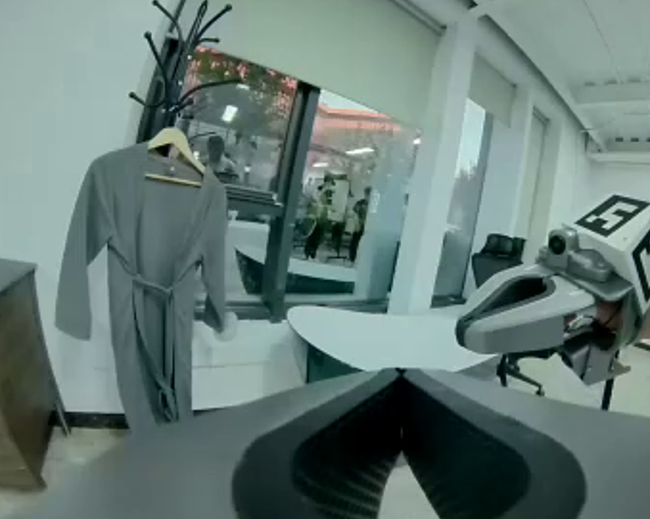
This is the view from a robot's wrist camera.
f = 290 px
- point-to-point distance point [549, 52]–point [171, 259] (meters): 3.08
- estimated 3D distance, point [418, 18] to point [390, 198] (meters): 1.28
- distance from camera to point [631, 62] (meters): 1.23
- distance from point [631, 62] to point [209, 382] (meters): 3.79
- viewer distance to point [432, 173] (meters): 1.64
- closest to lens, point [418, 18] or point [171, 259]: point [171, 259]
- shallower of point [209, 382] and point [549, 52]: point [209, 382]
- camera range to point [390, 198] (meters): 1.92
